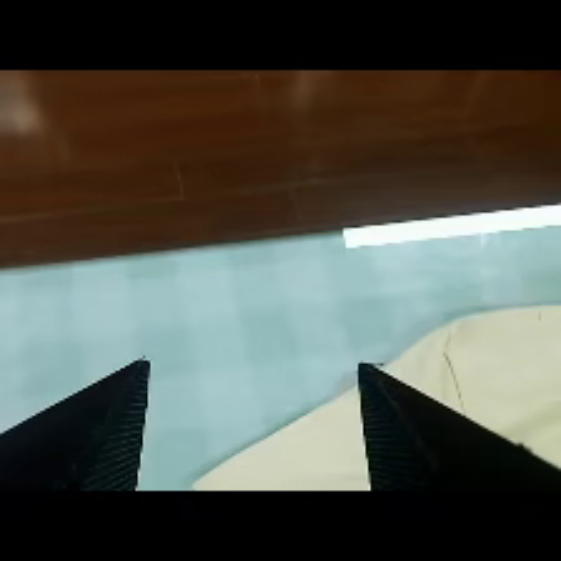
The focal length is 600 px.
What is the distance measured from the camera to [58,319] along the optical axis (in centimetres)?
43.5

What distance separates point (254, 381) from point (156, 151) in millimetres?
223

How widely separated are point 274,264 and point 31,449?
1.314ft

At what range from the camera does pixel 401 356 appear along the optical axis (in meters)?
0.45

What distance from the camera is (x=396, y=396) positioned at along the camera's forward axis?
103 mm

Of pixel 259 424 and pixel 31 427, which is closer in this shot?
pixel 31 427

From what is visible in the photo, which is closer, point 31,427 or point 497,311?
point 31,427

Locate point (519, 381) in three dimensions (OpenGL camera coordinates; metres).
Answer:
(0.191, -0.068, -0.444)

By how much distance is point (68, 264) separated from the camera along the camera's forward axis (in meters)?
0.46

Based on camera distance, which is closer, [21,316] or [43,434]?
[43,434]

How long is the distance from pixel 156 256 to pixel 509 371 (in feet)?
0.92

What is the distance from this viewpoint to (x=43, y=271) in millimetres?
452

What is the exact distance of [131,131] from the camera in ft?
1.72

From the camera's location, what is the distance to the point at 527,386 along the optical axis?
1.452 ft

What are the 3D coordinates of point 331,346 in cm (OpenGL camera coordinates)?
(5.2, -4.2, -44.5)

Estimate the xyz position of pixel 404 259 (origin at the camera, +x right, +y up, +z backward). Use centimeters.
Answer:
(11.6, 2.5, -48.9)

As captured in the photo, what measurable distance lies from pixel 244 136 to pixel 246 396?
0.24 meters

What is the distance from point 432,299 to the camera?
472 millimetres

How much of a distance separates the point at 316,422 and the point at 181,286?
0.468 ft

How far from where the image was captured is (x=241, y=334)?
44.3 cm

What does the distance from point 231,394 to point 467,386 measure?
172 millimetres
